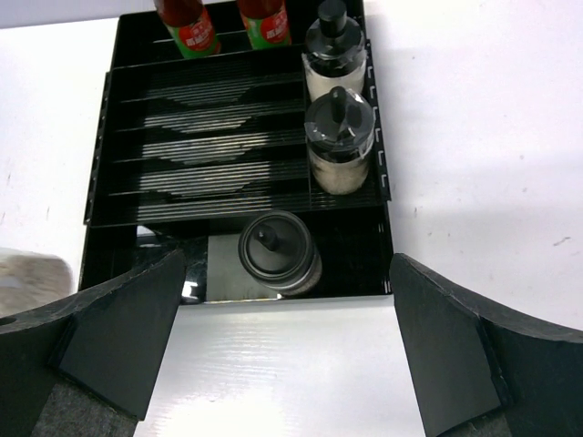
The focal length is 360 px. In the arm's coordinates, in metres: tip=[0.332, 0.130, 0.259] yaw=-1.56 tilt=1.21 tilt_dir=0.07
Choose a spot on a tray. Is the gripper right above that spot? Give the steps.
Tray: at (209, 137)
Where the gripper would land: (332, 309)
Offset right in the image ~ -0.143 m
Offset up in the image ~ 0.207 m
Image right, in the arm's axes = (cos(yaw), sin(yaw)) = (cos(-1.56), sin(-1.56)) = (0.011, -1.000)
Image up, in the arm's axes = (-sin(yaw), cos(yaw)) = (1.000, 0.011)
Move = offset right * image right + offset up * image up = -0.143 * (0.011, -1.000) + 0.207 * (1.000, 0.011) = (0.205, 0.145) m
New position = tip + move = (0.332, 0.130) + (0.205, 0.145) = (0.537, 0.275) m
Distance to move = sqrt(0.205**2 + 0.145**2) = 0.251 m
Lined up (within 0.02 m)? 0.251 >= 0.02, so no
